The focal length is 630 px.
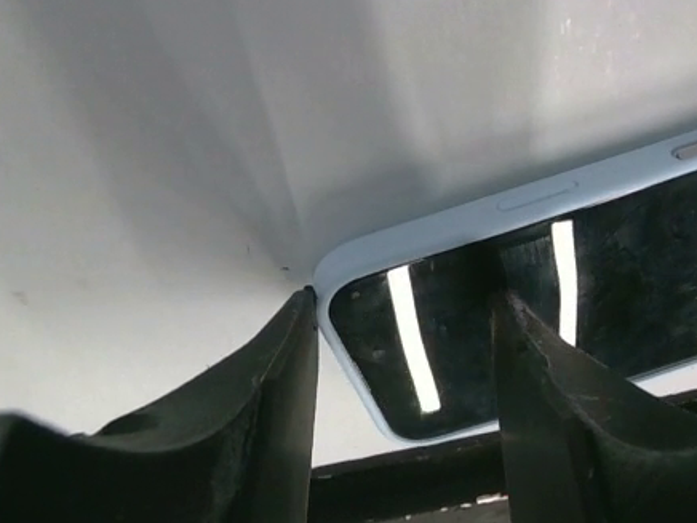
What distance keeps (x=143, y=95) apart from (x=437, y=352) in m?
0.09

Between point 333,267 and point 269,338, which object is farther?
point 333,267

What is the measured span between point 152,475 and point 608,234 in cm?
11.4

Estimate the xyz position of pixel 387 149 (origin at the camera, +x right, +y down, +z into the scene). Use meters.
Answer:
(0.008, -0.023, 0.126)

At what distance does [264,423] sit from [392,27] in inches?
2.72

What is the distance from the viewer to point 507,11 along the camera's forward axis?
0.11 m

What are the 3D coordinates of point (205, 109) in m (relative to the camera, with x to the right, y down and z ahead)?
(-0.026, -0.028, 0.118)

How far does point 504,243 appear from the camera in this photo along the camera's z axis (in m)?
0.14

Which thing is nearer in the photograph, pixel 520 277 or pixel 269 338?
pixel 269 338

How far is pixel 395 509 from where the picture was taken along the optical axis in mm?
236

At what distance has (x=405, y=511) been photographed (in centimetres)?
23.5

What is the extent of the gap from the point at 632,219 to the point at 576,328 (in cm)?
3.5

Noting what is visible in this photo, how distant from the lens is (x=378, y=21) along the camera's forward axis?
107 mm

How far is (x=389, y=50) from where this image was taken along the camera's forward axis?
0.365 ft

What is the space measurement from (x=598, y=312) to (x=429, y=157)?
6.3 centimetres

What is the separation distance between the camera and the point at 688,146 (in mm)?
126

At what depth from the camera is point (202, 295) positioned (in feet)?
0.49

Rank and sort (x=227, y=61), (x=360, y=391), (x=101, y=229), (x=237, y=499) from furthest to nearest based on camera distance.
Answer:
(x=360, y=391)
(x=101, y=229)
(x=227, y=61)
(x=237, y=499)

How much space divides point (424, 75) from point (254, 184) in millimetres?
41

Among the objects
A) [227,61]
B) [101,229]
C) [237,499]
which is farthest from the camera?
[101,229]

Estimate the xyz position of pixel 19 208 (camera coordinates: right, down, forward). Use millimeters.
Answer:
(-65, -11, 131)

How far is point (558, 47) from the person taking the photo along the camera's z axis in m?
0.11
